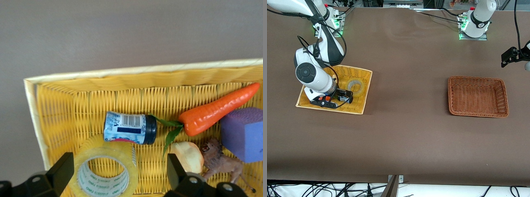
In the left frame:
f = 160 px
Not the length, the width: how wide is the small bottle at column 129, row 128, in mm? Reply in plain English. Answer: It measures about 41mm.
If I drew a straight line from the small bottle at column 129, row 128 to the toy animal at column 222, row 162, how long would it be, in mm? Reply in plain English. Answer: The distance is about 173mm.
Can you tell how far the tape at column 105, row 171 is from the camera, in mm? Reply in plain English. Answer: 307mm, roughly.
